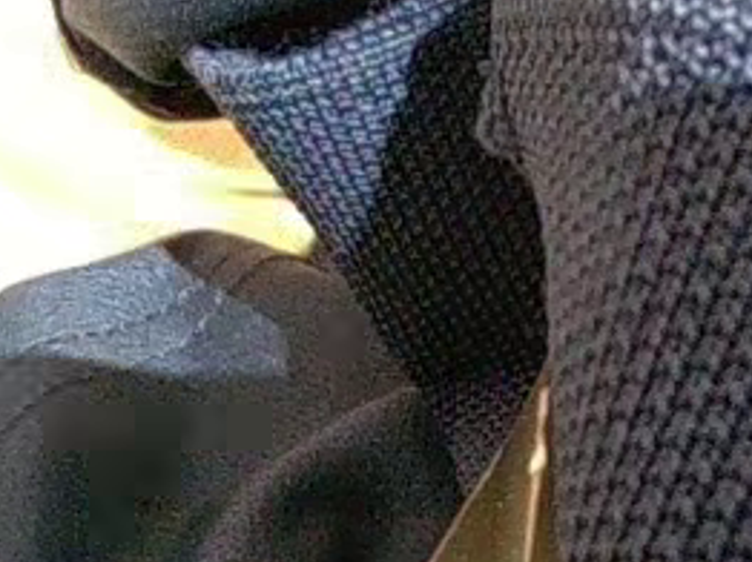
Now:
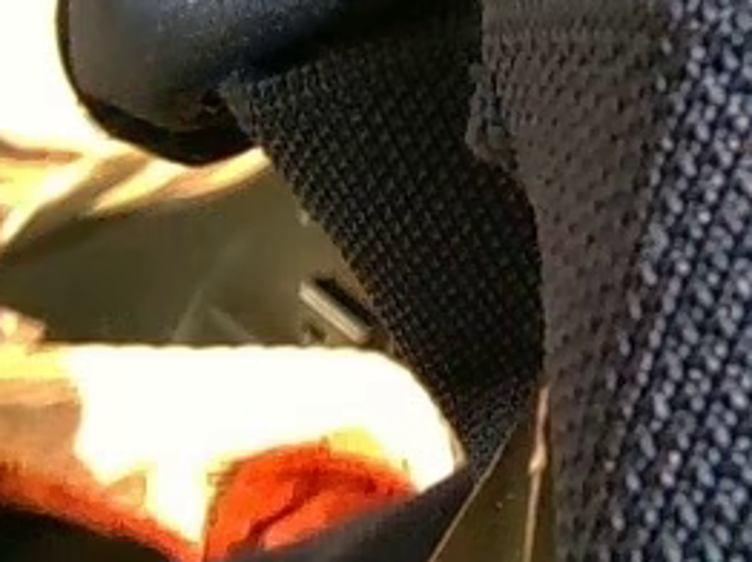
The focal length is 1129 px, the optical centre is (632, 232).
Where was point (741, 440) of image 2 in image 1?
moved
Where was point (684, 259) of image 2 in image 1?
moved
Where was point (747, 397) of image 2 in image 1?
moved
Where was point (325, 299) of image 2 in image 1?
out of view
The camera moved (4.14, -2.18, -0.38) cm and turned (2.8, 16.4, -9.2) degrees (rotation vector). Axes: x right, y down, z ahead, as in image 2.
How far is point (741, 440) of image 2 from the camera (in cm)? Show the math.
In image 1: it moved, so can't triangulate
Depth by eye ≈ 6.1 cm
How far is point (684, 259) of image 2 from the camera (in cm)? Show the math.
In image 1: it moved, so can't triangulate
Depth by eye ≈ 6.4 cm
